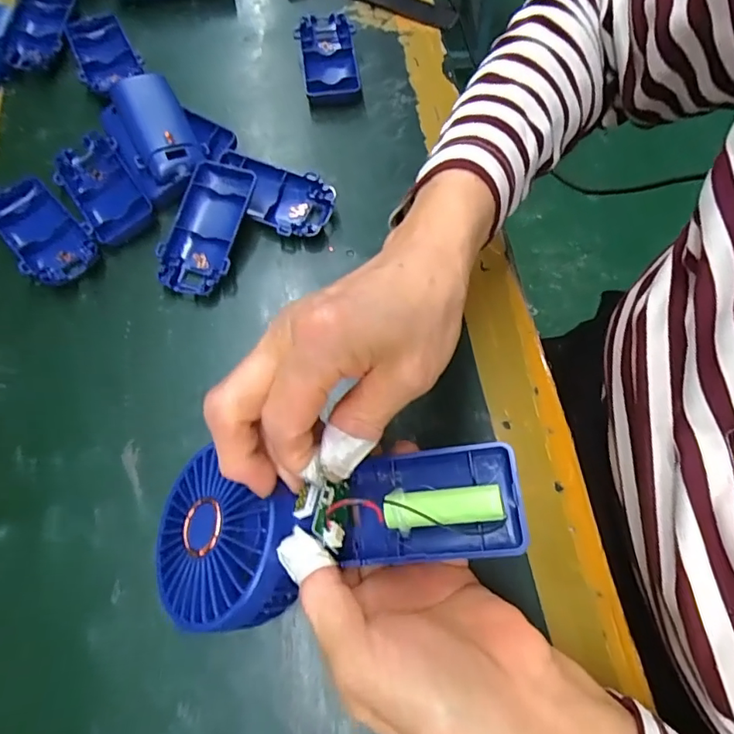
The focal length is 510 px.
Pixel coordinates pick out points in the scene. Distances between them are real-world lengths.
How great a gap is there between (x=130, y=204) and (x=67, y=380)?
0.437ft

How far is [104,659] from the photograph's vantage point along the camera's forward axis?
0.268 meters

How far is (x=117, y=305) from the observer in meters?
0.348

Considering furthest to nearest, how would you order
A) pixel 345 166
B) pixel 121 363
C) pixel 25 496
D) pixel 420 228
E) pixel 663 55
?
pixel 345 166, pixel 121 363, pixel 25 496, pixel 663 55, pixel 420 228

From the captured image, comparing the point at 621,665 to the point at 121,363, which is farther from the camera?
the point at 121,363

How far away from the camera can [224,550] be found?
8.88 inches

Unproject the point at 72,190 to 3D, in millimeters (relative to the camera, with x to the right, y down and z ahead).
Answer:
(-219, -131, 377)

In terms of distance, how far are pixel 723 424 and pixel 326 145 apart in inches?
12.78

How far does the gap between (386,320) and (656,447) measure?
0.138 metres

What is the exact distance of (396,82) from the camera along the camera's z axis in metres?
0.430

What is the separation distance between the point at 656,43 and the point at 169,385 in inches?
12.66

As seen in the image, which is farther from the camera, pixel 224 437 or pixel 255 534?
pixel 255 534

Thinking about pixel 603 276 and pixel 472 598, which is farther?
pixel 603 276

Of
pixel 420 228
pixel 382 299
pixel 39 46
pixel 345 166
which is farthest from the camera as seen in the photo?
pixel 39 46

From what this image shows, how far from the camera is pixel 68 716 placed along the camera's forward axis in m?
0.259

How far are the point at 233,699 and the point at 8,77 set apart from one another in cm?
50.1

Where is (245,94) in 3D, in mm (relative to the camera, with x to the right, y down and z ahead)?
(-99, -222, 414)

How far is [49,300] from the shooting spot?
0.347 metres

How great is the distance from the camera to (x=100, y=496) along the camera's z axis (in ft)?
0.965

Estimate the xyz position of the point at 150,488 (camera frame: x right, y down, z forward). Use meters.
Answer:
(-0.126, 0.070, 0.295)

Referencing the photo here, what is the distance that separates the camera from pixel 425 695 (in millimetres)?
159

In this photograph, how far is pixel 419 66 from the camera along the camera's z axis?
434mm

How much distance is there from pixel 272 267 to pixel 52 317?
15.1cm
